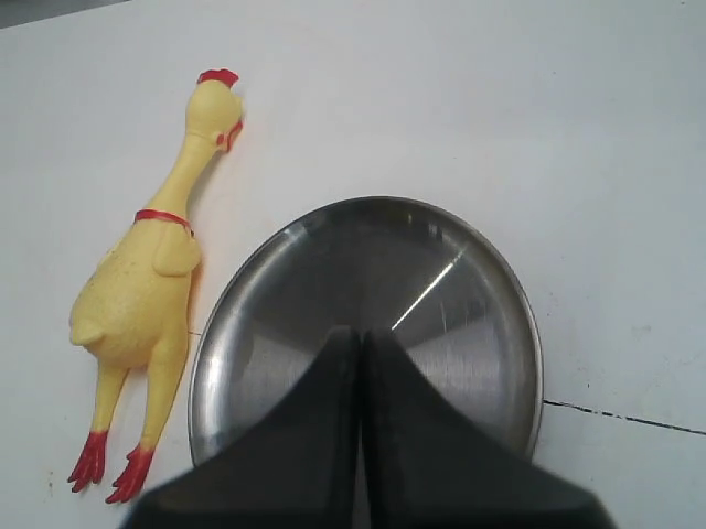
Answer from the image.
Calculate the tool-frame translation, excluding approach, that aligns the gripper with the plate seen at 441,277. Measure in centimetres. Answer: 6.5 centimetres right, 8.4 centimetres down
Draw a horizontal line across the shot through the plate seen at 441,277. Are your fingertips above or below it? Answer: below
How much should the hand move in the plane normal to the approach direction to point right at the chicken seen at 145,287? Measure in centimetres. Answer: 16.4 centimetres left, 11.2 centimetres down
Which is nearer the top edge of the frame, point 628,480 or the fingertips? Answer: the fingertips
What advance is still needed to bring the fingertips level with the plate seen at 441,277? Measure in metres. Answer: 0.252 metres
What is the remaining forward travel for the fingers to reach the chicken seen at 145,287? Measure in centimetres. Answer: 29.8 centimetres
